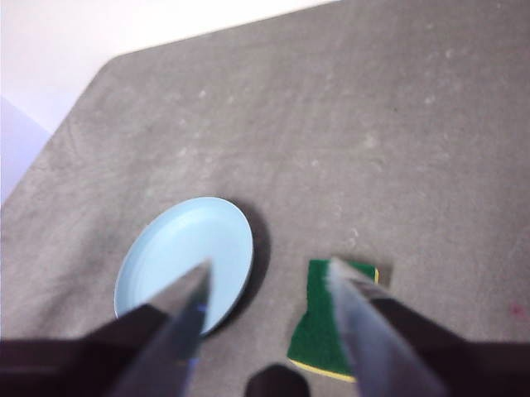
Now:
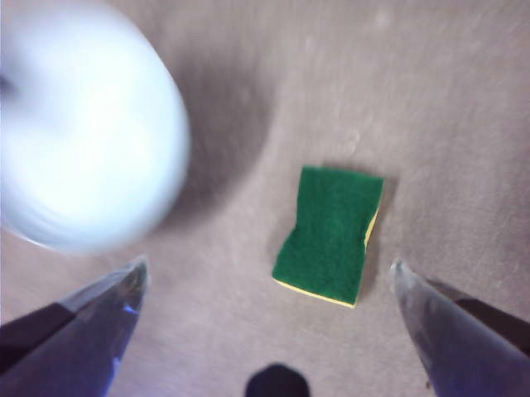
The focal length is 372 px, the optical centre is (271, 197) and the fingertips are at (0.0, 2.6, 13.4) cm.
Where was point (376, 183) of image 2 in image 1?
[370, 268]
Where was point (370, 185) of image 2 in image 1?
[365, 271]
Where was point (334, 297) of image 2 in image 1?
[339, 372]
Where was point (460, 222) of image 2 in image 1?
[447, 301]
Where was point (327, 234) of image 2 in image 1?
[331, 315]
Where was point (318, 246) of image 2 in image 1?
[324, 326]
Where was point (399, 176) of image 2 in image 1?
[393, 264]
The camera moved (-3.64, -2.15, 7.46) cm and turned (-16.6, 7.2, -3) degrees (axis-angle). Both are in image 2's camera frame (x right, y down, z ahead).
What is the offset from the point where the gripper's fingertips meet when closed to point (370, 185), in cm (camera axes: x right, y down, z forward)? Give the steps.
Same point in image 1: (365, 271)
Lens distortion: small
With the camera's turn undone = (365, 271) rotated by (16.6, -7.2, 3) degrees = (314, 165)
Shift in x = 314 - 370 = -56 px
Pixels from centre = 314 - 271 = 43 px
Depth = (focal length * move right - pixels from centre * move ahead) / shift = (372 * (-3.64) - 43 * 7.46) / (-56) = (-1354.08 - 320.78) / (-56) = -1674.86 / (-56) = 29.9 cm
Right of the camera = (x - centre x) * depth / focal length = (370 - 271) * 29.9 / 372 = 8.0 cm
Down from the camera = (y - centre y) * depth / focal length = (185 - 197) * 29.9 / 372 = -1.0 cm
Offset = (right, down, depth) - fingertips = (8.0, -1.0, 29.9) - (0.0, 2.6, 13.4) = (8.0, -3.6, 16.5) cm
Between the fingers? no
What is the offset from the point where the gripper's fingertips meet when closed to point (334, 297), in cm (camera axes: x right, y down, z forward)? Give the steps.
Same point in image 1: (339, 372)
Lens distortion: small
With the camera's turn undone = (339, 372) rotated by (16.6, -7.2, 3) degrees = (282, 254)
Shift in x = 282 - 334 = -52 px
Pixels from centre = 282 - 271 = 11 px
Depth = (focal length * move right - pixels from centre * move ahead) / shift = (372 * (-3.64) - 11 * 7.46) / (-52) = (-1354.08 - 82.06) / (-52) = -1436.14 / (-52) = 27.6 cm
Right of the camera = (x - centre x) * depth / focal length = (334 - 271) * 27.6 / 372 = 4.7 cm
Down from the camera = (y - centre y) * depth / focal length = (297 - 197) * 27.6 / 372 = 7.4 cm
Offset = (right, down, depth) - fingertips = (4.7, 7.4, 27.6) - (0.0, 2.6, 13.4) = (4.7, 4.8, 14.2) cm
Between the fingers? no
